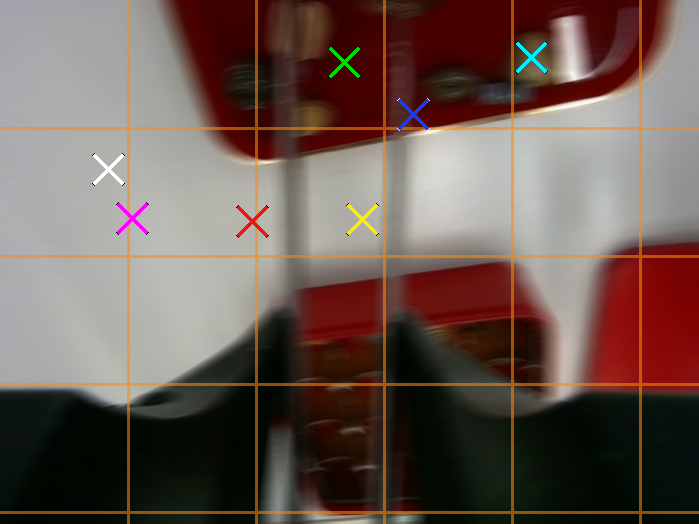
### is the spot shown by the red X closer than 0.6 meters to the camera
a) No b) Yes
b) Yes

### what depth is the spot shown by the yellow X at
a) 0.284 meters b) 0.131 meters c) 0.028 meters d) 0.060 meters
a) 0.284 meters

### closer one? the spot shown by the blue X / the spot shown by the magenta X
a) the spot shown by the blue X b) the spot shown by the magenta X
a) the spot shown by the blue X

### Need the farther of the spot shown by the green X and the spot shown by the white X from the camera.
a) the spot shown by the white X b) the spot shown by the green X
a) the spot shown by the white X

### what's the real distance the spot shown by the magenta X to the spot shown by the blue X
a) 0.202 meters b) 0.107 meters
a) 0.202 meters

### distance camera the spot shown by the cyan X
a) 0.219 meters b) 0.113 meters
a) 0.219 meters

